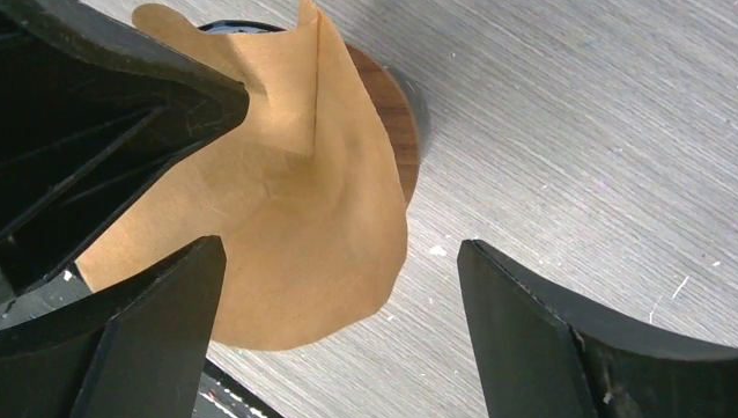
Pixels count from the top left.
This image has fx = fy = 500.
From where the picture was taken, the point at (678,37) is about 29.2 cm away.
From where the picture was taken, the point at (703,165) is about 30.6 cm away.
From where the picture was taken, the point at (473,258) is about 13.7 cm away.
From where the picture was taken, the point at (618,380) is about 6.6 cm away.
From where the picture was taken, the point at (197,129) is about 13.1 cm away.
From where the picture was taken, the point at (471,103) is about 32.2 cm away.
